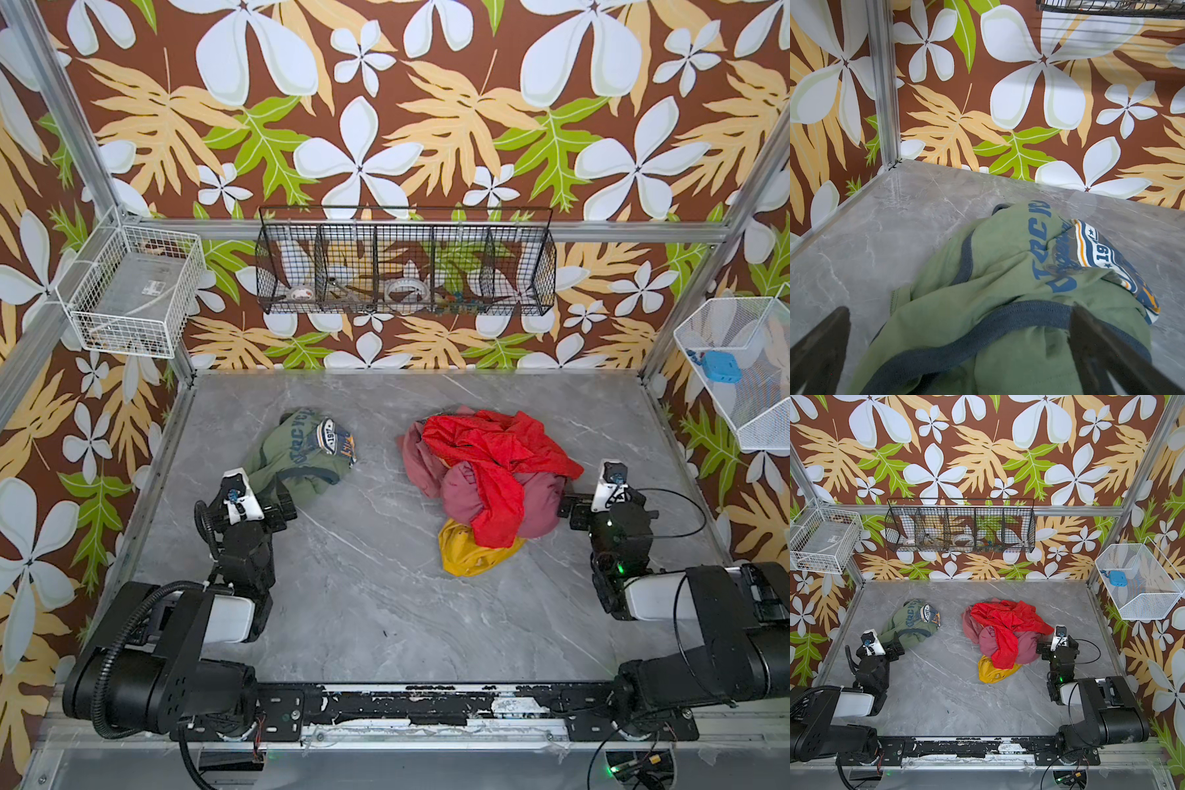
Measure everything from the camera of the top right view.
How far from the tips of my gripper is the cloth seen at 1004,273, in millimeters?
117
